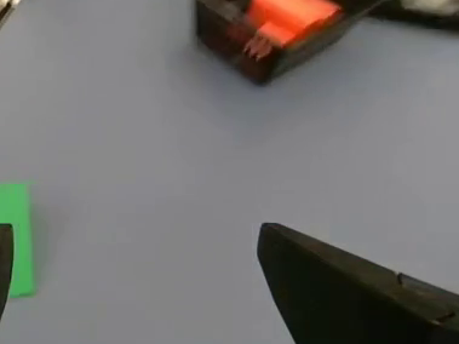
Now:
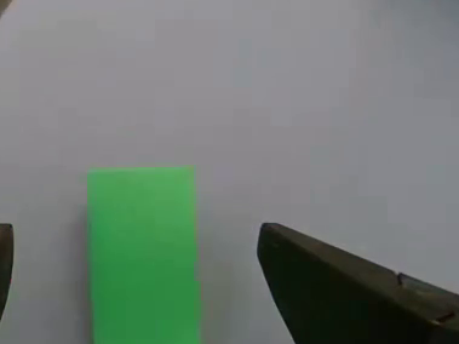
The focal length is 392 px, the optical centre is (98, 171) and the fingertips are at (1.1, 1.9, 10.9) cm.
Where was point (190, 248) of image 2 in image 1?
[23, 221]
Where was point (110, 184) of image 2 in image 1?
out of view
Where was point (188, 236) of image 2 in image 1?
[22, 216]
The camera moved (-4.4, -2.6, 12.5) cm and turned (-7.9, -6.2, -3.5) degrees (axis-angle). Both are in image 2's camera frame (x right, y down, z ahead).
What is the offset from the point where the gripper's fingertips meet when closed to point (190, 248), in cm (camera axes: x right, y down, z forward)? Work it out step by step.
Match in image 1: (23, 221)
Lens distortion: small
Corrected for the turn = (23, 221) rotated by (7.9, 6.2, 3.5) degrees = (65, 163)
Parallax in x = 65 − 190 = -125 px
Pixels from centre = 65 − 98 = -33 px
Depth = (focal length × move right − pixels from centre × move ahead) ÷ parallax = (392 × (-4.4) − (-33) × 12.5) ÷ (-125) = (-1724.8 − (-412.5)) ÷ (-125) = -1312.3 ÷ (-125) = 10.5 cm
Right of the camera = (x − centre x) × depth ÷ focal length = (190 − 98) × 10.5 ÷ 392 = 2.5 cm
Down from the camera = (y − centre y) × depth ÷ focal length = (248 − 171) × 10.5 ÷ 392 = 2.1 cm
From the fingertips = (right, down, depth) − fingertips = (2.5, 2.1, 10.5) − (1.1, 1.9, 10.9) = (1.4, 0.2, -0.4) cm
Would the fingertips close on that exact spot? yes
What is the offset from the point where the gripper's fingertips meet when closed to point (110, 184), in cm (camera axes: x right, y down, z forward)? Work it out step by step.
Match in image 1: out of view, so can't triangulate
Estimated depth ≈ 11.1 cm
Right of the camera = (x − centre x) × depth ÷ focal length = (110 − 98) × 11.1 ÷ 392 = 0.3 cm
Down from the camera = (y − centre y) × depth ÷ focal length = (184 − 171) × 11.1 ÷ 392 = 0.4 cm
From the fingertips = (right, down, depth) − fingertips = (0.3, 0.4, 11.1) − (1.1, 1.9, 10.9) = (-0.8, -1.5, 0.2) cm
Would the fingertips close on that exact spot? maybe
